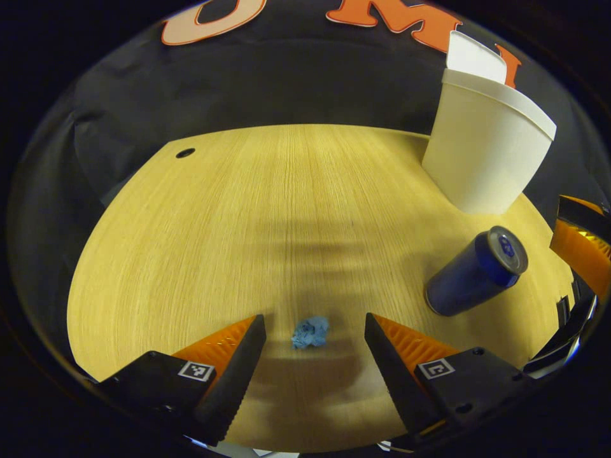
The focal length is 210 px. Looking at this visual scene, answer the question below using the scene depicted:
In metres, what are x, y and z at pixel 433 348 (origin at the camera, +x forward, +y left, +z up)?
(0.077, -0.070, -0.075)

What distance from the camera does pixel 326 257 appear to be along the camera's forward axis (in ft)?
0.655

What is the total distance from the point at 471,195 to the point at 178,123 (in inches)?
24.55

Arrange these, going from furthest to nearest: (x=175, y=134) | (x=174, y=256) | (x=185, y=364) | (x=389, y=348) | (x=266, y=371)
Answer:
(x=175, y=134)
(x=174, y=256)
(x=266, y=371)
(x=389, y=348)
(x=185, y=364)

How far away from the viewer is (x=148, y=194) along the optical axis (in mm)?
267

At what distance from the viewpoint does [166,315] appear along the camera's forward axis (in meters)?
0.149

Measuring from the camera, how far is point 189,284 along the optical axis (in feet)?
0.570

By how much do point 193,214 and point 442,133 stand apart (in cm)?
42.8

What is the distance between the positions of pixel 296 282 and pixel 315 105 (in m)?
0.431

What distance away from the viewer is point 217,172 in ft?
0.986

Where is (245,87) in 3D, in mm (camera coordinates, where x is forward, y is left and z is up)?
(321, 131, 344)

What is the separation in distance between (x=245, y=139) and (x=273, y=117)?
0.100 meters

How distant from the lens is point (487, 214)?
0.257 metres

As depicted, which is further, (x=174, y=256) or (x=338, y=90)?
(x=338, y=90)

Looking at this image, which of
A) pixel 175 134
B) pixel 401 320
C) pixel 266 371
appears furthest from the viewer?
pixel 175 134

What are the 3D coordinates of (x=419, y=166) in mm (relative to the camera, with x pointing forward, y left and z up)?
(336, -220, 139)

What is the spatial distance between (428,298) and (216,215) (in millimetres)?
261

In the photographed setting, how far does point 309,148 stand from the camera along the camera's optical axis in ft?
1.150

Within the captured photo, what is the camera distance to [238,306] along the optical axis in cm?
16.3

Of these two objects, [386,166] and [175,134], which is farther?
[175,134]

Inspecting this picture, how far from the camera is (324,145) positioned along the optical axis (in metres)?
0.360

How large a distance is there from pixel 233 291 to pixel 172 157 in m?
0.369

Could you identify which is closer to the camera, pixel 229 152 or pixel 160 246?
pixel 160 246
